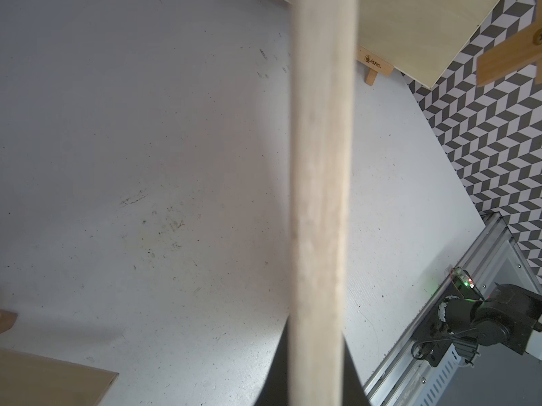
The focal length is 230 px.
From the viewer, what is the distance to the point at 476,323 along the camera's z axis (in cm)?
33.0

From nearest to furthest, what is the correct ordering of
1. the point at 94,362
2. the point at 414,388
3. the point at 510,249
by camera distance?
the point at 94,362
the point at 414,388
the point at 510,249

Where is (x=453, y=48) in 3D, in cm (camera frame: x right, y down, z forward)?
(34.7, -27.6, 41.2)

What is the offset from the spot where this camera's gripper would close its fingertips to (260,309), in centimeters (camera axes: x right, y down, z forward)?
(-2.2, 9.5, 24.3)

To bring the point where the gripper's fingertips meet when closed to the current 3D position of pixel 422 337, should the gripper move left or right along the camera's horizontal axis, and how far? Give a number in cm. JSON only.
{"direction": "right", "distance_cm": 27.1}

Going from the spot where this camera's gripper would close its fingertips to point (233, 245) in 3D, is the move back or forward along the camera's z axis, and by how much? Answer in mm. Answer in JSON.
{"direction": "forward", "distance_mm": 259}

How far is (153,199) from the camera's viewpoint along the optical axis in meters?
0.338

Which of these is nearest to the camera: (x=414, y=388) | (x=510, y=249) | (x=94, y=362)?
(x=94, y=362)

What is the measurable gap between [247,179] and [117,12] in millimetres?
335

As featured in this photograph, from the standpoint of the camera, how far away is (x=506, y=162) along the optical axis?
1.602 feet

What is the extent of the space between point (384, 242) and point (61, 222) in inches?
19.84

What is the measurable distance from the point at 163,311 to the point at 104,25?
425 mm

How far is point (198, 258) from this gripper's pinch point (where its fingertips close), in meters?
0.265

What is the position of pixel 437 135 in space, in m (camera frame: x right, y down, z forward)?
(0.453, -0.171, 0.586)

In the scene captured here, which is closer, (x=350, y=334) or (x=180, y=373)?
(x=180, y=373)

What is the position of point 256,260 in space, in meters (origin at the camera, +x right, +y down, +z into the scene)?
(-0.020, 0.085, 0.355)

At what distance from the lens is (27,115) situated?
12.90 inches

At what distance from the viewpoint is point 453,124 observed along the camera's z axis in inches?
21.54

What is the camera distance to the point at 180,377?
0.287 m

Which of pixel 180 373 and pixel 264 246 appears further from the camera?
pixel 264 246

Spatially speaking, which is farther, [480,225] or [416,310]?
[480,225]

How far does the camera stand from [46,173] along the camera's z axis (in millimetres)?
312

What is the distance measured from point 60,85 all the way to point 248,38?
0.323 meters

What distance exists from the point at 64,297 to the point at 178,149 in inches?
8.75

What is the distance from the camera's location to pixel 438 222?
1.655 ft

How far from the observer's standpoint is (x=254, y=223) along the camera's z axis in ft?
1.220

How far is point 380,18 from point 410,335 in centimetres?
54.7
